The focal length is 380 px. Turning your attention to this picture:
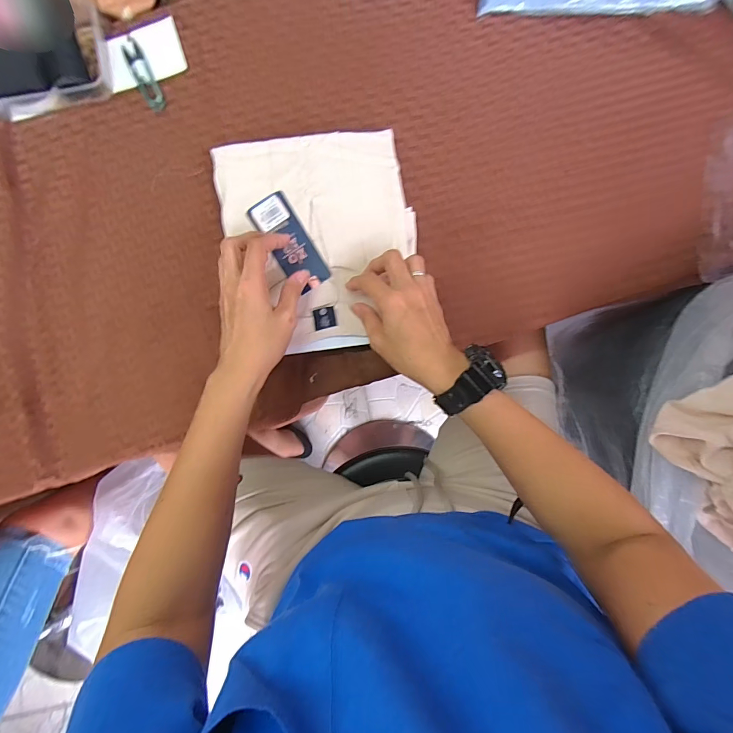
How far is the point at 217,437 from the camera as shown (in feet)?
1.096

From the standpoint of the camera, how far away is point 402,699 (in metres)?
0.205

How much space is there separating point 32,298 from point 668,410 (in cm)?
70.0

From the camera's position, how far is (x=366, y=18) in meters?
0.501

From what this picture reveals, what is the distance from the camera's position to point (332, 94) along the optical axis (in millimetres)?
488

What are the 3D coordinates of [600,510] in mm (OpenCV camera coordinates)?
(188, 115, 306)

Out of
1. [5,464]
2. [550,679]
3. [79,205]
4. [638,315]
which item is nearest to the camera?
[550,679]

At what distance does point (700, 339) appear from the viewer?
38.6 cm

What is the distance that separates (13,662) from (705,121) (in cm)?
122.9

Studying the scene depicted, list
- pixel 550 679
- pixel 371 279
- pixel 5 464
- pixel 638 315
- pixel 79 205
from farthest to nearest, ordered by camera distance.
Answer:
pixel 638 315 > pixel 79 205 > pixel 5 464 > pixel 371 279 > pixel 550 679

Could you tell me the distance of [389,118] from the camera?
484mm

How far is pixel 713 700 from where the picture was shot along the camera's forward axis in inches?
6.72

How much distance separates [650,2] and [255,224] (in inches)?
21.71

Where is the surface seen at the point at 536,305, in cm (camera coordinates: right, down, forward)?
(20.1, -7.2, 45.0)

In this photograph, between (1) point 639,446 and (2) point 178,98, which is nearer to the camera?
(1) point 639,446

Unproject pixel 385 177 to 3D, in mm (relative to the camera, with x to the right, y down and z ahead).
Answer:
(22, -219, 441)

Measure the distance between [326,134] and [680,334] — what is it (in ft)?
1.506

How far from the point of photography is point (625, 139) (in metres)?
0.474

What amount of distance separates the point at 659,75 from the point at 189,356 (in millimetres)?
678

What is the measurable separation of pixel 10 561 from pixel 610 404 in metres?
0.897

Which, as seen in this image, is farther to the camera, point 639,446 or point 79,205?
point 79,205

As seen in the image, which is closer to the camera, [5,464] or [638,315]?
[5,464]

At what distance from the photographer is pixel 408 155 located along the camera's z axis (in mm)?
477
